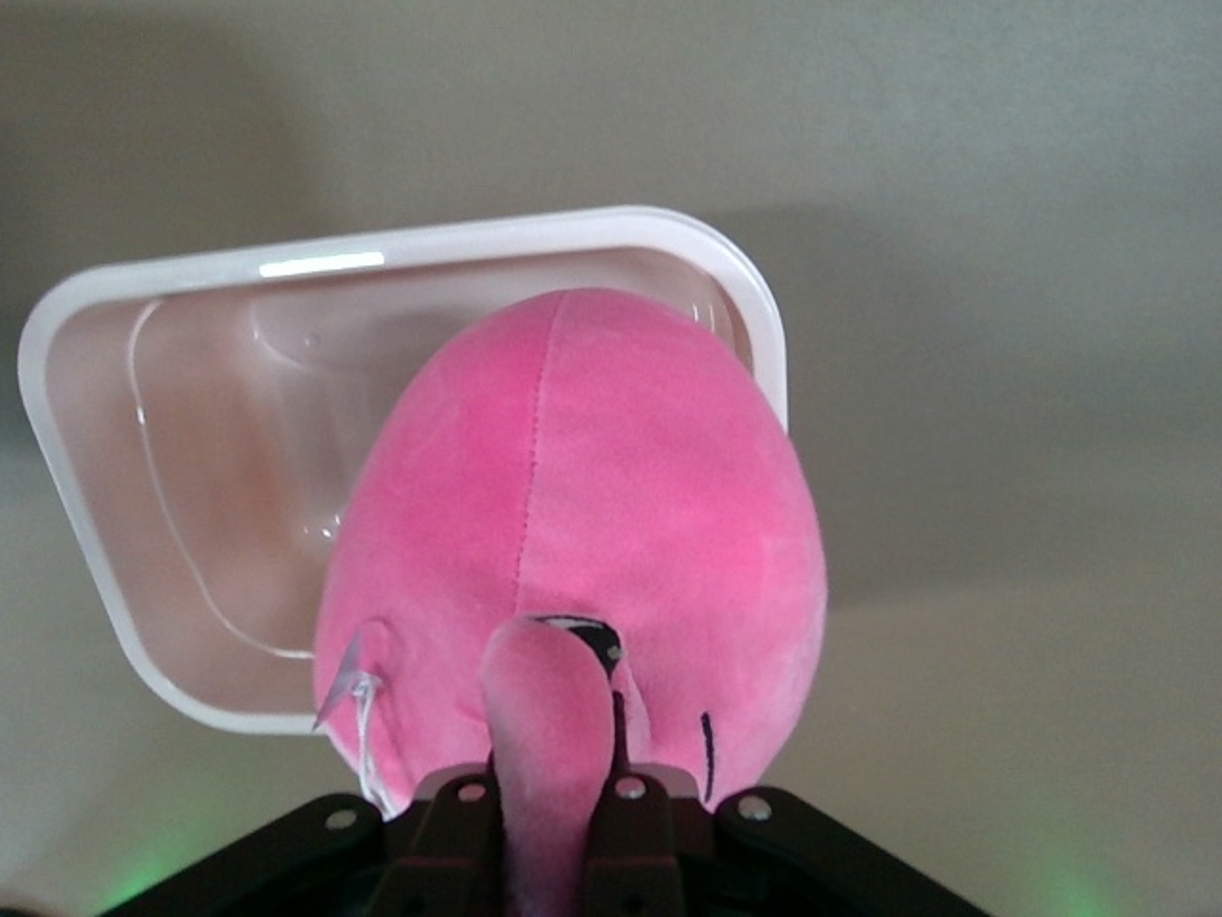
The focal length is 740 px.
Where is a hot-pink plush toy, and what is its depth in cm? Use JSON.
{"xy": [583, 467], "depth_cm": 18.3}
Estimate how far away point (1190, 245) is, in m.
0.38
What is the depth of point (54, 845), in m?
0.61
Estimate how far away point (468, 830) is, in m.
0.11
